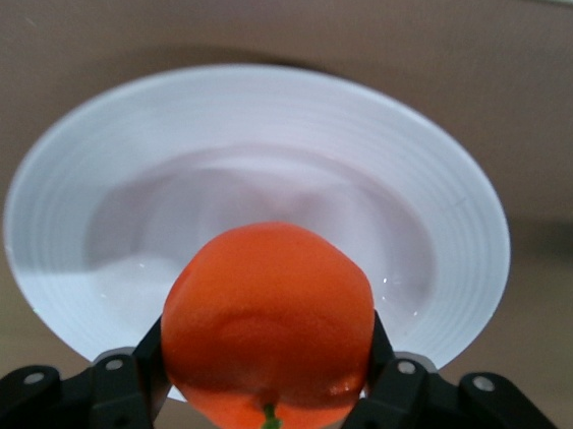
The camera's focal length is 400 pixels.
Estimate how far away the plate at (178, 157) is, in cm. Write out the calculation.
True size ≈ 20.1 cm
Opposite edges: (5, 208), (505, 219)
Size in the image = √((505 - 5)² + (219 - 208)²) = 500 px
Distance from the camera = focal length × true size / size in the image = 400 × 20.1 / 500 = 16.1 cm
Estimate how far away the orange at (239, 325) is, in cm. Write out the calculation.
True size ≈ 6.4 cm
Opposite edges: (162, 325), (373, 325)
Size in the image = 373 - 162 = 211 px
Distance from the camera = focal length × true size / size in the image = 400 × 6.4 / 211 = 12.1 cm
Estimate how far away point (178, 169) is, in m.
0.16
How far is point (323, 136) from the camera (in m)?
0.15
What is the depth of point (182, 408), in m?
0.29
